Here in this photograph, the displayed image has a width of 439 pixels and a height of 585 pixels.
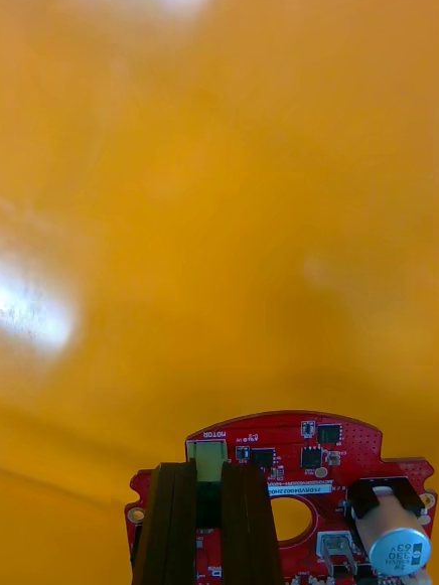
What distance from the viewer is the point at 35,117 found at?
0.392ft

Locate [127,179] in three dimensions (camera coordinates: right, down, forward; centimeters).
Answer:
(-3.0, -3.7, 12.8)

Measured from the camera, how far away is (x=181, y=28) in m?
0.109

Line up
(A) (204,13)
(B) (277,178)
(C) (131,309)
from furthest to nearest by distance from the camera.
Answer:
1. (C) (131,309)
2. (B) (277,178)
3. (A) (204,13)

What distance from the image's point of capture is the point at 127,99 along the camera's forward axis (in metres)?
0.117

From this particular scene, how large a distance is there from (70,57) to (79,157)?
28 millimetres

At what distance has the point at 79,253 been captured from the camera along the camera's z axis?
0.459ft

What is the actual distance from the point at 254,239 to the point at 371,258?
0.043m

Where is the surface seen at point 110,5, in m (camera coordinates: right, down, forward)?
(-0.030, -0.079, 0.106)

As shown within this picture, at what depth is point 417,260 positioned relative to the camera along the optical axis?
0.142m

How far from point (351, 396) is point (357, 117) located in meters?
0.111

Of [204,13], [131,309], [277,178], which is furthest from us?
[131,309]

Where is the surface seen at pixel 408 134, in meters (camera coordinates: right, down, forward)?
(0.059, -0.049, 0.123)

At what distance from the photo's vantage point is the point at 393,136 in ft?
0.403

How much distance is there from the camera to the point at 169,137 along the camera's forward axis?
123 millimetres

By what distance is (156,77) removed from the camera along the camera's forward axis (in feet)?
0.376

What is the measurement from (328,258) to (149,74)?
0.273 feet

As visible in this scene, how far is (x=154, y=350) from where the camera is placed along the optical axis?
159 millimetres

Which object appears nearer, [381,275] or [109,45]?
[109,45]

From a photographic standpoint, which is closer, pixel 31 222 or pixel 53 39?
pixel 53 39

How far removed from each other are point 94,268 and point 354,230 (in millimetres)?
93

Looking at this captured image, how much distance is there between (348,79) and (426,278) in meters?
0.075

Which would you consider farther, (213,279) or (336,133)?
(213,279)
